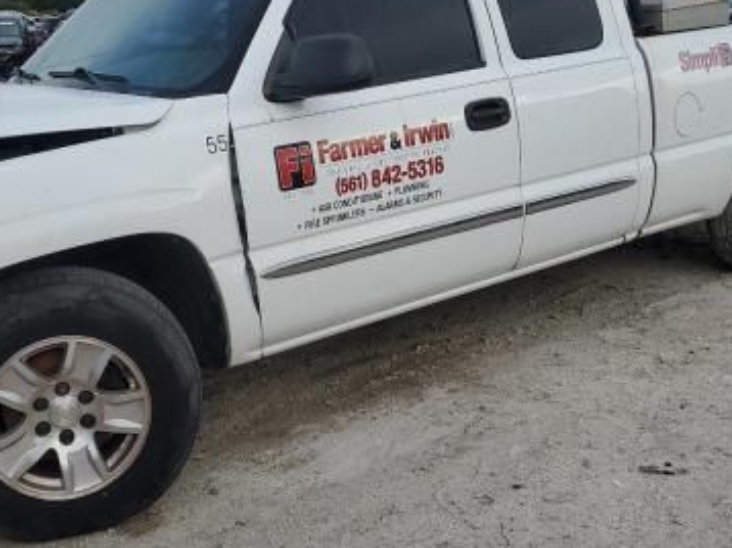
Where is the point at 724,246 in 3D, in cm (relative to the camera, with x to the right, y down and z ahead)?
(186, -15, 586)

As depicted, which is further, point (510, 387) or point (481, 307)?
point (481, 307)

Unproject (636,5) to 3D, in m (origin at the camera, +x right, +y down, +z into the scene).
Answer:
(1.26, -1.25, 5.16)

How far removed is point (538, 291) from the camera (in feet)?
19.2

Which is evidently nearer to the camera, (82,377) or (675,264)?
(82,377)

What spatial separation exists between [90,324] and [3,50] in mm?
24077

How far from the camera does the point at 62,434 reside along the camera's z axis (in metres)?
3.41

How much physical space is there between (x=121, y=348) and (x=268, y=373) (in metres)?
1.55

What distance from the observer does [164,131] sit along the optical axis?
3545mm

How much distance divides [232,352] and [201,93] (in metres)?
0.90

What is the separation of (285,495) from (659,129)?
2504 millimetres

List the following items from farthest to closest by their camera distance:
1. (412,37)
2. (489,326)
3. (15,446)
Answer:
(489,326)
(412,37)
(15,446)

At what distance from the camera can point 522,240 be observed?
4.60m

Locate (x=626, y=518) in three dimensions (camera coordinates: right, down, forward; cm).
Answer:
(80, 75, 351)

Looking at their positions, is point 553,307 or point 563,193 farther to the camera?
point 553,307

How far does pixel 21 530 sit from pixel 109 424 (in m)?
0.41

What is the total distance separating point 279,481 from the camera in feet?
12.8

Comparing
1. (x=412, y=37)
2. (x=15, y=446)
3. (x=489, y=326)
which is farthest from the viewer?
(x=489, y=326)

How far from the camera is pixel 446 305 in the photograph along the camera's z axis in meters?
5.66

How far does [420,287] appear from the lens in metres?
4.31

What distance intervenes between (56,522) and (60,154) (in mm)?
1130

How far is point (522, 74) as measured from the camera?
4487 millimetres

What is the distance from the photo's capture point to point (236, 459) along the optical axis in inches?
161
